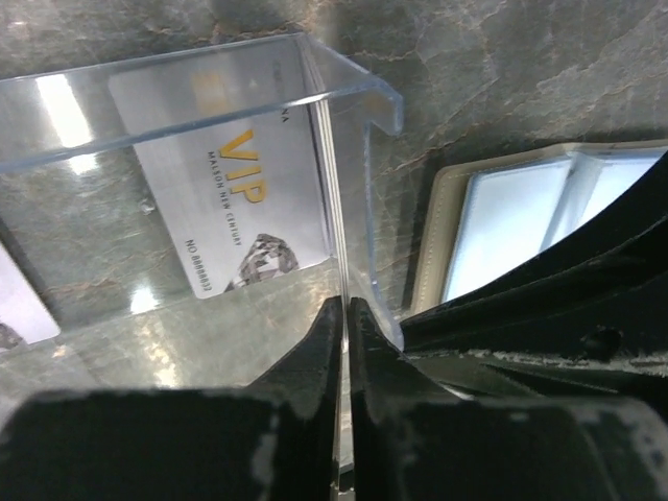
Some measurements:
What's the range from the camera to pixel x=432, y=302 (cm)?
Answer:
21.9 cm.
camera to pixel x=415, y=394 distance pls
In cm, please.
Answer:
About 7.3 cm from the camera.
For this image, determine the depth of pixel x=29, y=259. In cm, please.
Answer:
Roughly 15.8 cm.
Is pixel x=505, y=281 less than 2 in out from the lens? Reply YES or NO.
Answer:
NO
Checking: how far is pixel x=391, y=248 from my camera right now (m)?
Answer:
Pixel x=391, y=248 sits about 0.208 m away.
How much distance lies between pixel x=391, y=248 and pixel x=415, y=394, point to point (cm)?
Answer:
approx 13.9 cm
